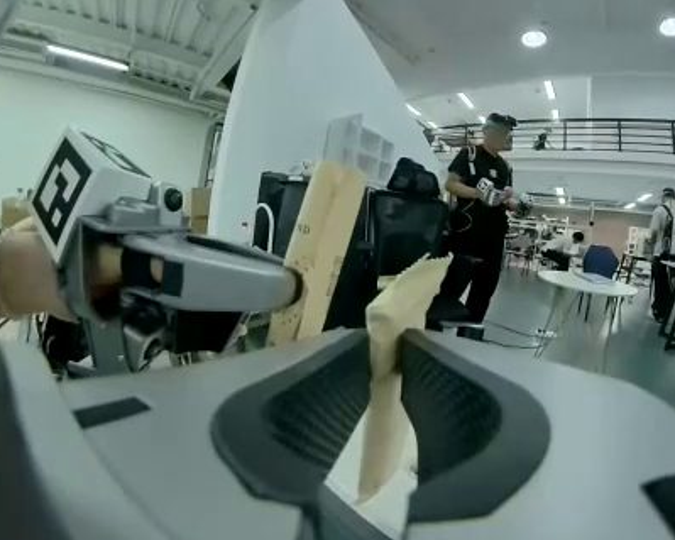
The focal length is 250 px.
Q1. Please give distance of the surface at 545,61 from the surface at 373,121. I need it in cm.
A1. 510.5 cm

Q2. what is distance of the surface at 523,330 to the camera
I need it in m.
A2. 1.875 m

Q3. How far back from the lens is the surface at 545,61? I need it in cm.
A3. 334.3 cm

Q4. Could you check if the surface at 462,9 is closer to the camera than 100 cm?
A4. No

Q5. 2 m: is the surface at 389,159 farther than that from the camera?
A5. Yes

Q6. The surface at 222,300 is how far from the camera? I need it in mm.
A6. 150 mm

